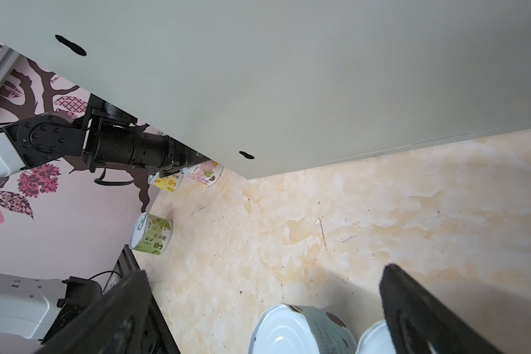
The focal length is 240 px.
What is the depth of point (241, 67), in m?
0.195
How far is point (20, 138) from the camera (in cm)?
31.1
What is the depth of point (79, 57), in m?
0.228
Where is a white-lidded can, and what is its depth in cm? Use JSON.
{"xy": [300, 336], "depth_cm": 18.4}
